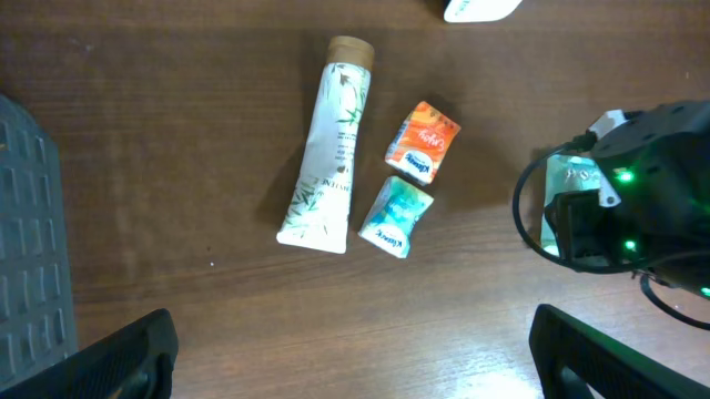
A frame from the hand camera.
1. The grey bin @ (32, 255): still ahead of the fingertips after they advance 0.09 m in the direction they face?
yep
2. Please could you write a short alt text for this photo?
A wrist-camera view of a brown wooden table with a white tube, small colourful packets, a grey basket and part of a black robot device with green lights.
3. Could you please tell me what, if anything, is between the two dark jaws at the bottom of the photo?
Nothing, just the bare tabletop
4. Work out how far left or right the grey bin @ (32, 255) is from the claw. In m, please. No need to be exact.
left 0.24
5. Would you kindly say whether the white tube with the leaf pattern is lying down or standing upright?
Lying down
